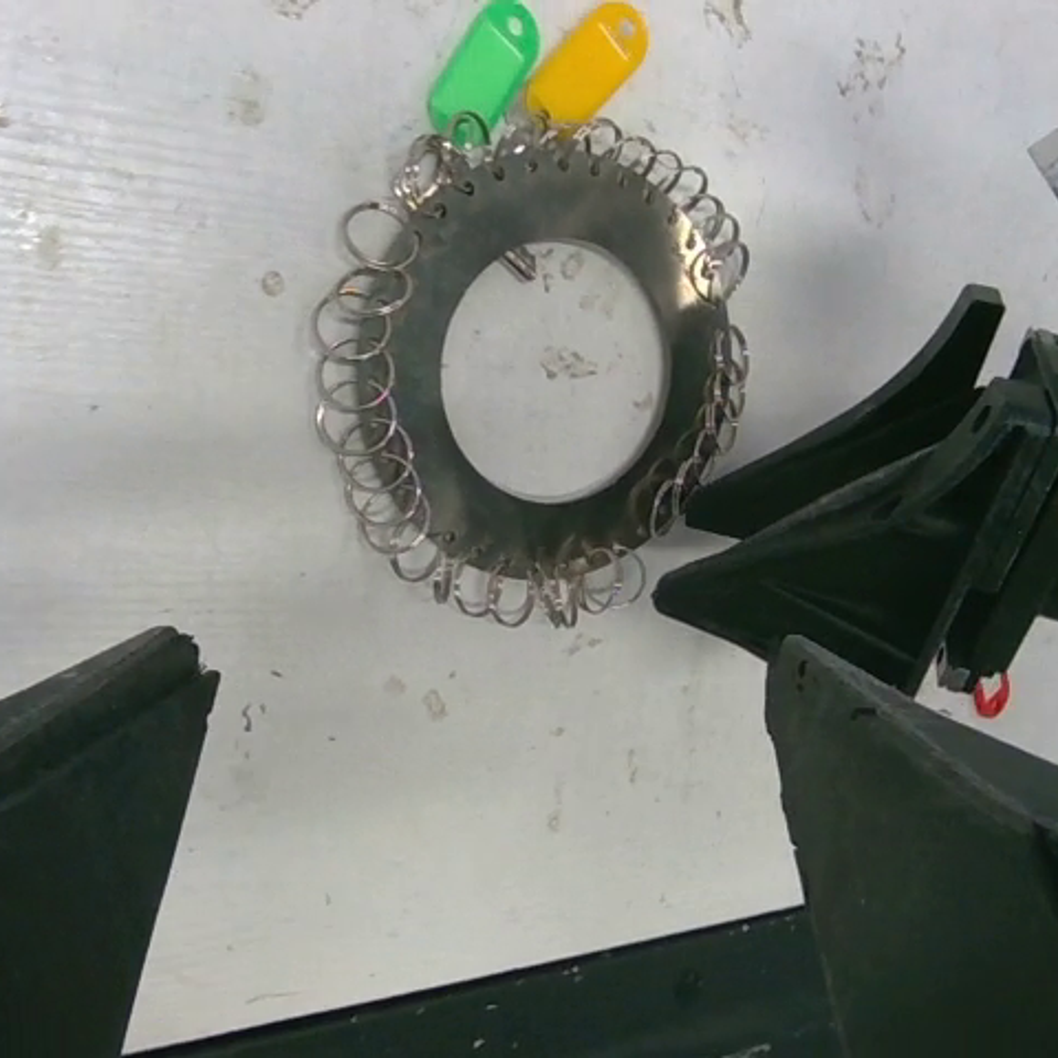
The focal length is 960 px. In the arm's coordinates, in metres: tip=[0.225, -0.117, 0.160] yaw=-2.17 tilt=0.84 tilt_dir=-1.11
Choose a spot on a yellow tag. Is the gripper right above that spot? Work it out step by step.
Yellow tag: pixel (598, 54)
Where the gripper would land: (249, 514)
Offset right in the image ≈ 0.107 m
Offset up in the image ≈ 0.138 m
Image right, in the arm's axes = (cos(yaw), sin(yaw)) = (cos(-2.17), sin(-2.17)) = (-0.564, -0.826)
Image up, in the arm's axes = (-sin(yaw), cos(yaw)) = (0.826, -0.564)
Move = offset right × image right + offset up × image up = 0.107 × (-0.564, -0.826) + 0.138 × (0.826, -0.564) = (0.054, -0.166) m
New position = tip + move = (0.225, -0.117) + (0.054, -0.166) = (0.279, -0.283) m
Distance to move = √(0.054² + (-0.166)²) = 0.175 m
Lined up (within 0.02 m)? 0.175 ≥ 0.02, so no
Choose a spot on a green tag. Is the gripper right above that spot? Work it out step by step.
Green tag: pixel (481, 78)
Where the gripper would land: (249, 514)
Offset right in the image ≈ 0.070 m
Offset up in the image ≈ 0.128 m
Image right, in the arm's axes = (cos(yaw), sin(yaw)) = (cos(-2.17), sin(-2.17)) = (-0.564, -0.826)
Image up, in the arm's axes = (-sin(yaw), cos(yaw)) = (0.826, -0.564)
Move = offset right × image right + offset up × image up = 0.070 × (-0.564, -0.826) + 0.128 × (0.826, -0.564) = (0.066, -0.130) m
New position = tip + move = (0.225, -0.117) + (0.066, -0.130) = (0.291, -0.247) m
Distance to move = √(0.066² + (-0.130)²) = 0.146 m
Lined up (within 0.02 m)? 0.146 ≥ 0.02, so no
